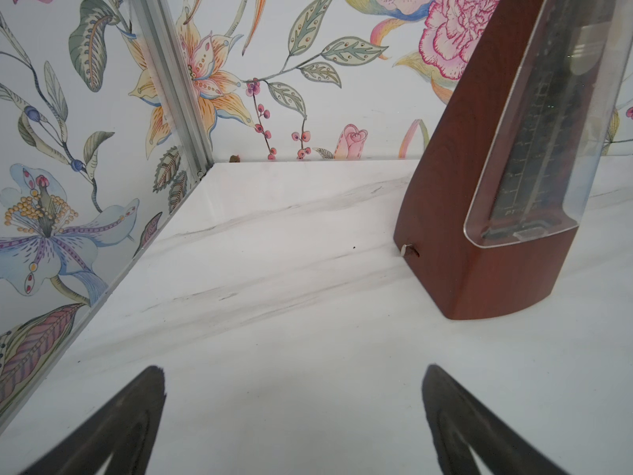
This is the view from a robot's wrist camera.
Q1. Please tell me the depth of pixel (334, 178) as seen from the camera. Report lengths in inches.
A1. 15.2in

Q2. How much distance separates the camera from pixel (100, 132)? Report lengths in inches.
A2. 11.7in

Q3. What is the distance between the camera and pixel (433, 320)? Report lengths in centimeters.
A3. 21.8cm

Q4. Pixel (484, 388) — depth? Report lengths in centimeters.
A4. 18.4cm

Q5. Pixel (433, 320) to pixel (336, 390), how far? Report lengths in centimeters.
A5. 9.2cm

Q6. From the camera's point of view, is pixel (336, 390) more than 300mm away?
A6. No

